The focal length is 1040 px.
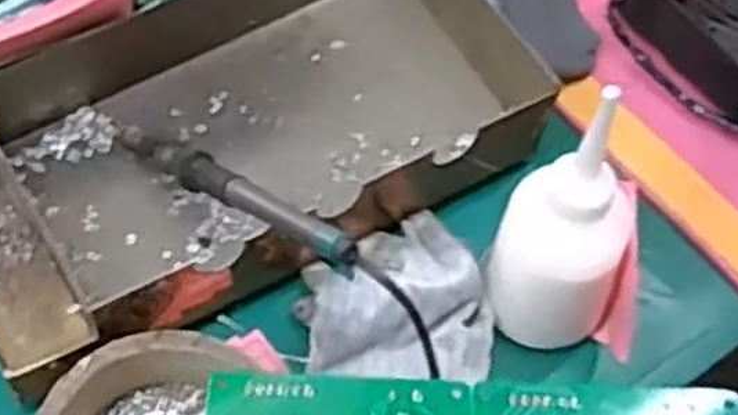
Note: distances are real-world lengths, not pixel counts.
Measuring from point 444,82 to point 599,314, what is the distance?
6.69 inches

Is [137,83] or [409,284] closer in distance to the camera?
[409,284]

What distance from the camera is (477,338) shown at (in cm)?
53.8

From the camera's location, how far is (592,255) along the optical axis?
1.621 ft

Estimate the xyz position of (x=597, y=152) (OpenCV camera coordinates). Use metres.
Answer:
(0.099, -0.023, 0.461)

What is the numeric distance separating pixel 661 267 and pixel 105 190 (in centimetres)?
31.5

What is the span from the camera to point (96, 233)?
57.0 cm

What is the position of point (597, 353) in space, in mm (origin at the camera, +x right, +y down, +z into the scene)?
(120, 77, 557)

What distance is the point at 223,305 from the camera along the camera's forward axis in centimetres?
55.5

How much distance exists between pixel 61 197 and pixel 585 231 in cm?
29.3

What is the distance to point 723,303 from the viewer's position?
0.57 m

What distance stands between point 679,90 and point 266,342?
0.952 feet

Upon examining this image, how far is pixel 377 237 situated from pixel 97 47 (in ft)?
0.68

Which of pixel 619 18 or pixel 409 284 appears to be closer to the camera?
pixel 409 284

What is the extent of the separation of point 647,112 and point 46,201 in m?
0.36

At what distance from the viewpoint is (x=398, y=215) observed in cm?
57.9

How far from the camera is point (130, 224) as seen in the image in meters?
0.57

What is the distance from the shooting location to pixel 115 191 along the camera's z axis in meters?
0.58

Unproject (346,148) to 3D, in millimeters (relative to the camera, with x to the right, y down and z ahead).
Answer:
(-14, -34, 608)

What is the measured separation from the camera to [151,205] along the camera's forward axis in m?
0.58

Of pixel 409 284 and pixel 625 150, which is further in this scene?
pixel 625 150
